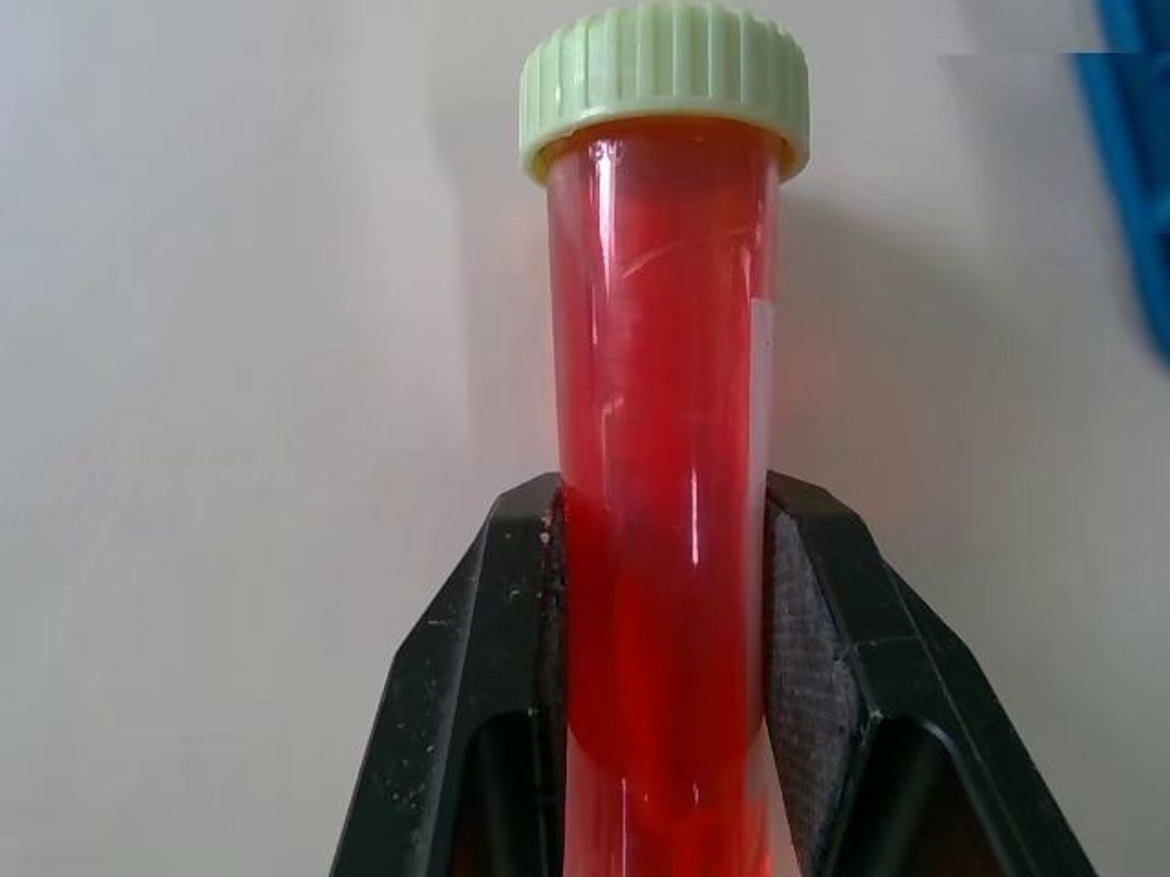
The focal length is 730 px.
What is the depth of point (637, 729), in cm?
8.4
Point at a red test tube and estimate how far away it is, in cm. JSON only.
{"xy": [664, 114], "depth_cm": 7.6}
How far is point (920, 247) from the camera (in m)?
0.108
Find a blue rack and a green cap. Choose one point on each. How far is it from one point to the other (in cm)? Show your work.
Blue rack: pixel (1127, 81), depth ≈ 10.8 cm
Green cap: pixel (651, 59), depth ≈ 7.6 cm
Gap across the image ≈ 7.6 cm
Depth gap = 10.8 − 7.6 = 3.2 cm
Total distance = √(gap across the image² + depth gap²) = √(7.6² + 3.2²) = 8.2 cm
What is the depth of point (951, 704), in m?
0.060
